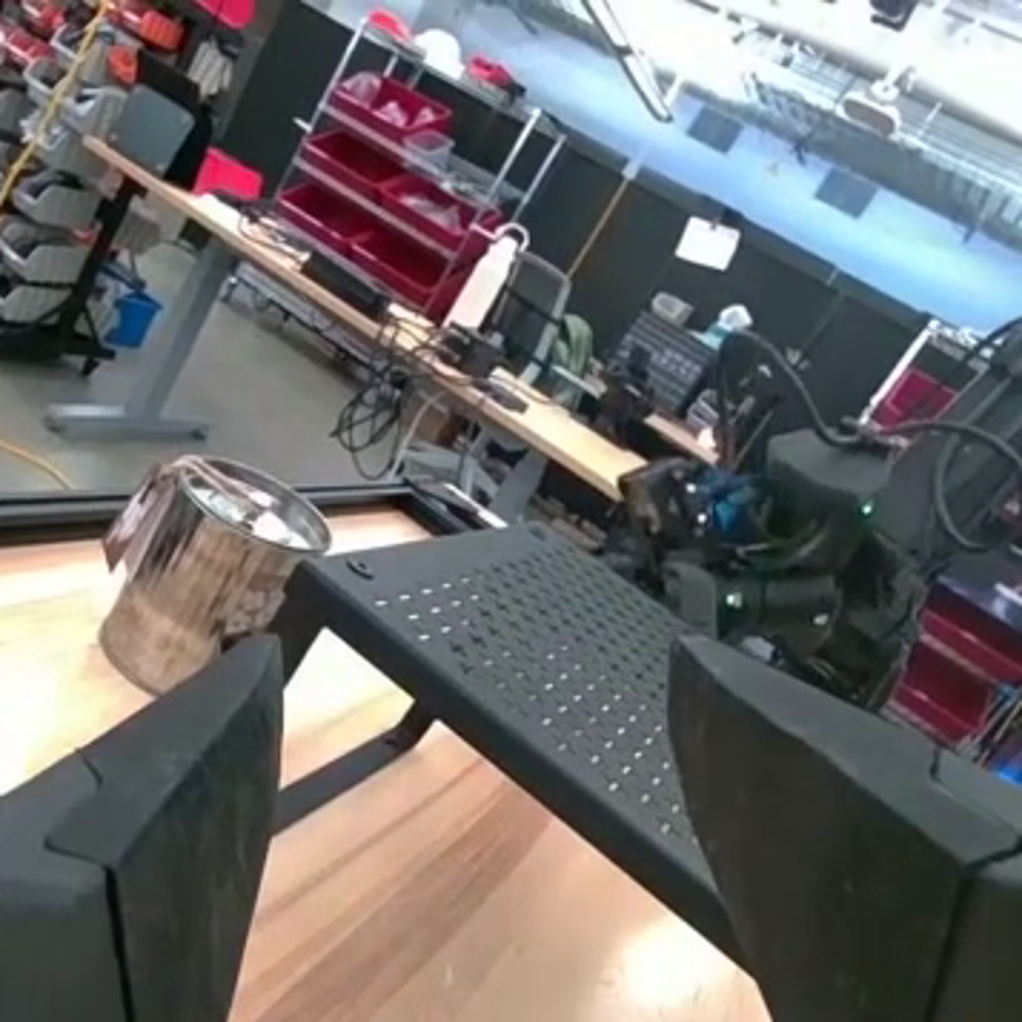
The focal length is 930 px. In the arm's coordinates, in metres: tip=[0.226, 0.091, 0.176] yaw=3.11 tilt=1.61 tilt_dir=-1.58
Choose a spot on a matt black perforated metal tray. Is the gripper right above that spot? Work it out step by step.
Matt black perforated metal tray: at (490, 616)
Going straight down, the gripper lands: below the image
Offset right in the image ≈ 0.050 m
Offset up in the image ≈ 0.179 m
Image right, in the arm's axes = (cos(yaw), sin(yaw)) = (cos(3.11), sin(3.11)) = (-1.000, 0.032)
Image up, in the arm's axes = (-sin(yaw), cos(yaw)) = (-0.032, -1.000)
Move = offset right · image right + offset up · image up = 0.050 · (-1.000, 0.032) + 0.179 · (-0.032, -1.000) = (-0.056, -0.177) m
Goal = tip + move = (0.226, 0.091) + (-0.056, -0.177) = (0.170, -0.086) m
Length of the move = √((-0.056)² + (-0.177)²) = 0.186 m
Lined up (within 0.02 m)? 0.186 ≥ 0.02, so no
